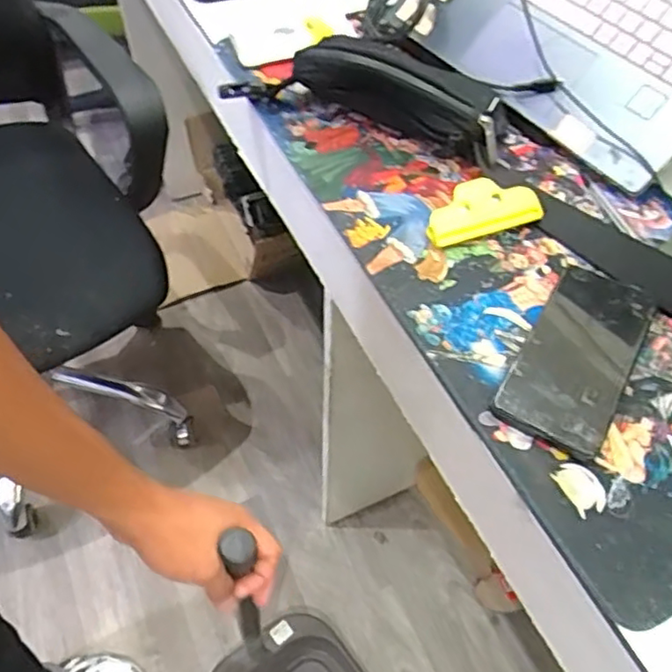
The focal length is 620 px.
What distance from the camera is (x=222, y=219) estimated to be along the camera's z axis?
1.587m

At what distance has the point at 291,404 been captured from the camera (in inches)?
51.53

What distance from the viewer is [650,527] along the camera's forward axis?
14.76 inches

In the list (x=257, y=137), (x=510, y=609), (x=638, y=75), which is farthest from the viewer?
(x=510, y=609)

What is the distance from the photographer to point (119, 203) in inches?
35.89

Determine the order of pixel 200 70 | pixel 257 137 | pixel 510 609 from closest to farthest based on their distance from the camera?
pixel 257 137
pixel 200 70
pixel 510 609

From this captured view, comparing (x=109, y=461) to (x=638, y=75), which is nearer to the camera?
(x=109, y=461)

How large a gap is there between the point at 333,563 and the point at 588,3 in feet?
3.047

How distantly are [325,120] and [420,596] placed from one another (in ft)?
2.682

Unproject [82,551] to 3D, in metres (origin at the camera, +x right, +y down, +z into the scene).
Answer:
(-0.461, 0.393, 1.121)

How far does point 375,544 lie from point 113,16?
1.156m

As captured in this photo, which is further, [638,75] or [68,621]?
[68,621]

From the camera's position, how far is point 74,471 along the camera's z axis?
41.6cm

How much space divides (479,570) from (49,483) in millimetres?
840

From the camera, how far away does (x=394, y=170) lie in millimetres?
569

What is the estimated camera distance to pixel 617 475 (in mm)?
395

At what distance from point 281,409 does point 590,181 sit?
0.874 metres

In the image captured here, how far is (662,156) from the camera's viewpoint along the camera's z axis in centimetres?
53.8

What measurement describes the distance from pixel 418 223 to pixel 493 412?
0.186 metres

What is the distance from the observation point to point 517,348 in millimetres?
452

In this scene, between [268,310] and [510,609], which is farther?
[268,310]

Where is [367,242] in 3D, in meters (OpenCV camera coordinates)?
(0.026, -0.078, 0.516)

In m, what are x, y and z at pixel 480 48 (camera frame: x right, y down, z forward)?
(0.149, -0.297, 0.637)
